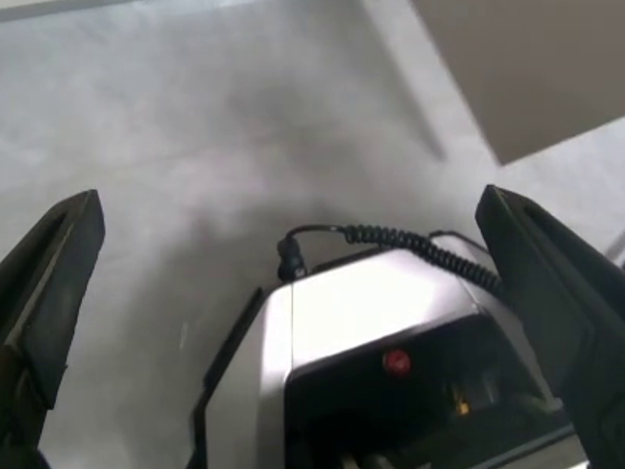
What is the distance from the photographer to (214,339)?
77.1cm

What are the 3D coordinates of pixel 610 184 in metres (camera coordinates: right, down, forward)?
(0.541, -0.093, 0.985)

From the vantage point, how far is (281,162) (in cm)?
81.8

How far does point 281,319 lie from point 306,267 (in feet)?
0.254

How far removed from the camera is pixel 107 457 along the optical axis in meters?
0.728

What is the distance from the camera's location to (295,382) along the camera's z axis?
1.796 feet

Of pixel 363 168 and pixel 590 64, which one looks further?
pixel 363 168

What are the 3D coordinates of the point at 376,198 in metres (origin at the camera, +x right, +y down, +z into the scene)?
(0.102, -0.060, 0.861)

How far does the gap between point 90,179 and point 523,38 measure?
636 mm

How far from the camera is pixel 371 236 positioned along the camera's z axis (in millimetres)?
588

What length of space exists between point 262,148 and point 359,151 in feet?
0.539

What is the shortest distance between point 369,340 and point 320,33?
1.788ft

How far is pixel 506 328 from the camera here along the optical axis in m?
0.619

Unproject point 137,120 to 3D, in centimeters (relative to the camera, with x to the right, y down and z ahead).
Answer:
(-27.5, -17.8, 76.1)

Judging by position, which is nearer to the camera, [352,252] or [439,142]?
[352,252]

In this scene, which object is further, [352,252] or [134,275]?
[134,275]

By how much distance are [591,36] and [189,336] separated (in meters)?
0.656

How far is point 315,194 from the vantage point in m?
0.831

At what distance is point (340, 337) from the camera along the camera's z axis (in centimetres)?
56.5

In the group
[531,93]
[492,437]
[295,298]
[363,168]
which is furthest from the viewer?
[363,168]

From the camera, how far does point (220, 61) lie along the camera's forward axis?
808 millimetres

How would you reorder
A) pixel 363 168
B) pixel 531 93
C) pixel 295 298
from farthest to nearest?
1. pixel 363 168
2. pixel 531 93
3. pixel 295 298

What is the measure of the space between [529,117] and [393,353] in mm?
392
